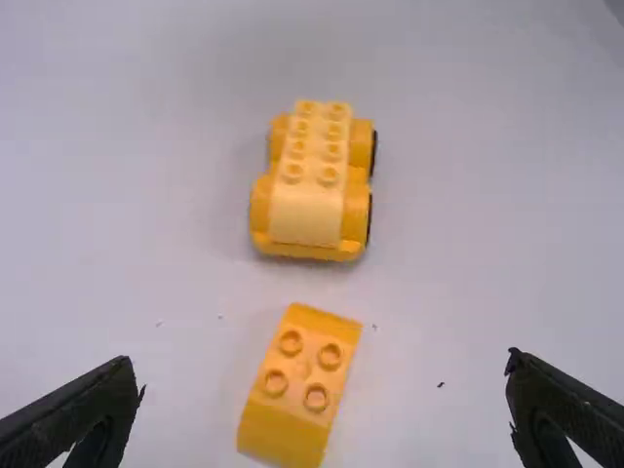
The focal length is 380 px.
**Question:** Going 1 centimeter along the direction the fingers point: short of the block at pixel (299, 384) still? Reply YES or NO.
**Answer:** YES

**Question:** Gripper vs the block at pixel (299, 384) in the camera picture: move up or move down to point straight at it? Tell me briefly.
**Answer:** Down in the wrist-cam view.

